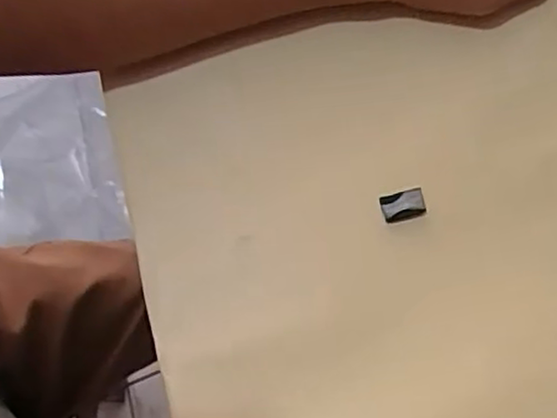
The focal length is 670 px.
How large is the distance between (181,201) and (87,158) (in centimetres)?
74.5

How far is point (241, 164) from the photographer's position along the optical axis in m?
0.360

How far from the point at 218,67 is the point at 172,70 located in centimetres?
2.5

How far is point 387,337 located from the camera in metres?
0.321

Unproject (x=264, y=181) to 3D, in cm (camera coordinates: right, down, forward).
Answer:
(-0.7, -1.4, 35.6)

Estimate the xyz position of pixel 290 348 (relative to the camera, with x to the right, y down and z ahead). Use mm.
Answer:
(6, 66, 320)

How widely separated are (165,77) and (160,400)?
0.871 meters

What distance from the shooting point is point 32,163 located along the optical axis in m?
1.039

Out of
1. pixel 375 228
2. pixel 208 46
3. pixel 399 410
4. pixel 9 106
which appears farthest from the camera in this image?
pixel 9 106

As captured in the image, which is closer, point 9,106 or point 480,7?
point 480,7

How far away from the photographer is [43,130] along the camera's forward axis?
3.353ft

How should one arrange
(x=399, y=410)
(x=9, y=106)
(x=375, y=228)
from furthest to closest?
1. (x=9, y=106)
2. (x=375, y=228)
3. (x=399, y=410)

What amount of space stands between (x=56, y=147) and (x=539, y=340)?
0.871 meters

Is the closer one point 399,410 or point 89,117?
point 399,410

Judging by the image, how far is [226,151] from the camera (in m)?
0.363

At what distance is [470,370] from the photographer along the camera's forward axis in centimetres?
31.4

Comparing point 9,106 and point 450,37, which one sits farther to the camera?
point 9,106

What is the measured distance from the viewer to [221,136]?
14.39 inches

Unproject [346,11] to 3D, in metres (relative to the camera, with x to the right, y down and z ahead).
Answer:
(0.038, -0.111, 0.377)

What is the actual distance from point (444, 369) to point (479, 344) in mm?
21

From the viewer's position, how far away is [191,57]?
37.6 cm

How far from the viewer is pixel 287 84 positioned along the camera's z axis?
0.372 m

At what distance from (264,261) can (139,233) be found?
6.6 cm
